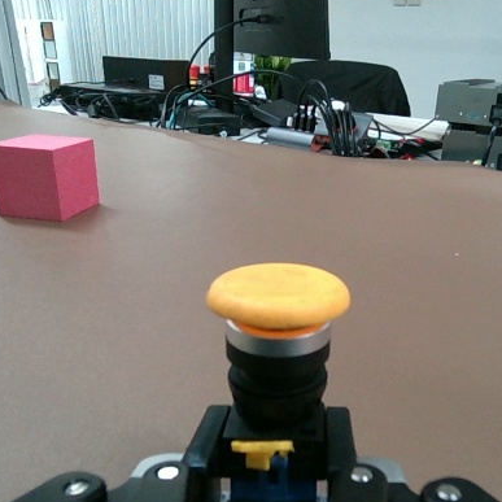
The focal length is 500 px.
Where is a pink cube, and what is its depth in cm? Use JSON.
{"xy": [43, 175], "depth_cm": 39.5}
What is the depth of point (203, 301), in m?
0.296
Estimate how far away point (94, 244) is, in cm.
36.9
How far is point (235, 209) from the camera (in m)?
0.467
